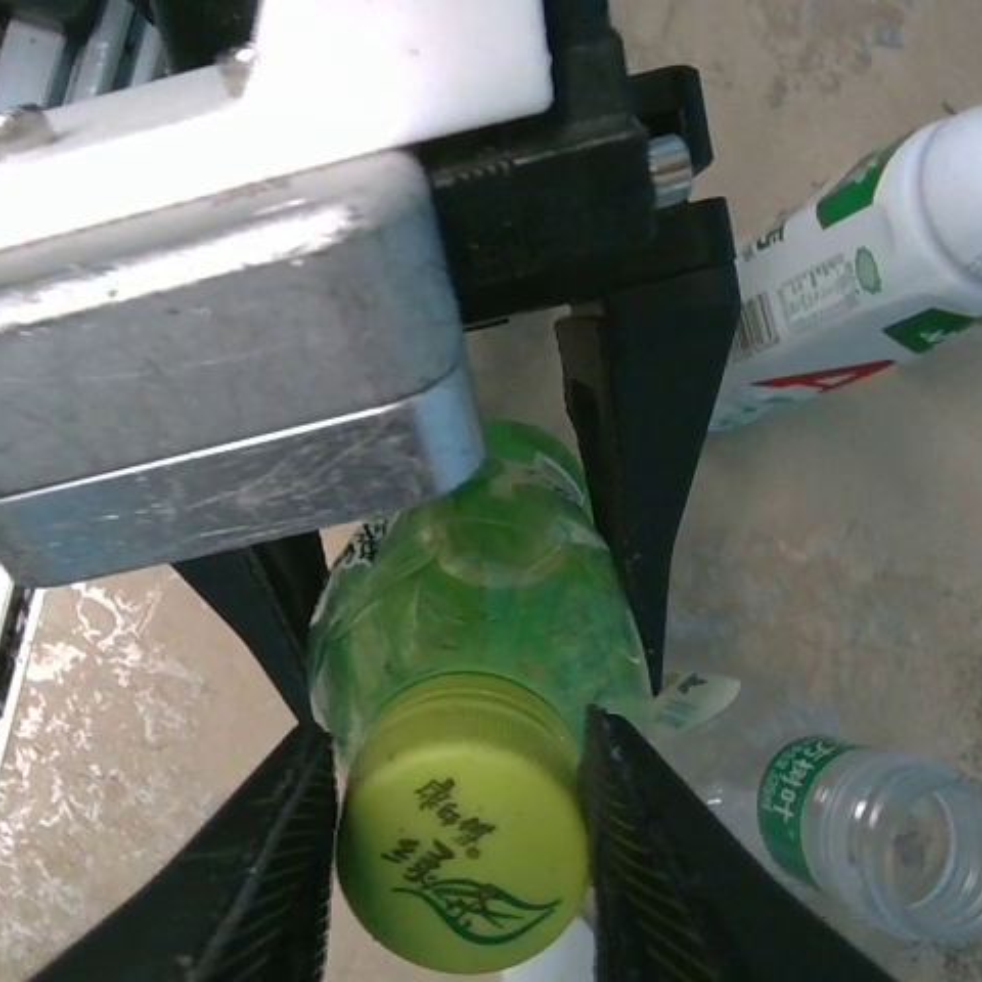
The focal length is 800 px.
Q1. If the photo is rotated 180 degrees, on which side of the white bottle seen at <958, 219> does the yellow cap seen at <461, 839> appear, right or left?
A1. Right.

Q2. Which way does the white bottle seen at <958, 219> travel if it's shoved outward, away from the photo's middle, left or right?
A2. Right.

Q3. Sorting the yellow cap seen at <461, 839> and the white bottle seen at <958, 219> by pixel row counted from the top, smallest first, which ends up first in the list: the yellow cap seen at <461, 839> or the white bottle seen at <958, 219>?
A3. The white bottle.

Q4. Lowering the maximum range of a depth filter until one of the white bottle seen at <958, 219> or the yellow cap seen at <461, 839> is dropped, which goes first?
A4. The white bottle.

